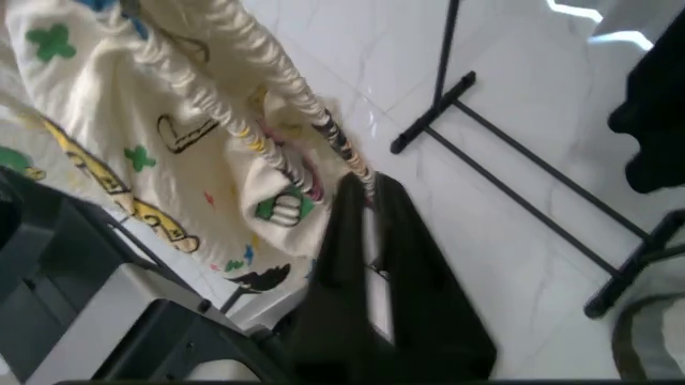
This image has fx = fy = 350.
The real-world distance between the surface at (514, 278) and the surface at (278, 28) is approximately 128 cm.
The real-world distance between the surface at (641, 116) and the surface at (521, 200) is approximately 43 cm.
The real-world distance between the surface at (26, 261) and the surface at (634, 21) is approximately 154 cm.
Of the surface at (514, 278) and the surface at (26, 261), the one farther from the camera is the surface at (514, 278).
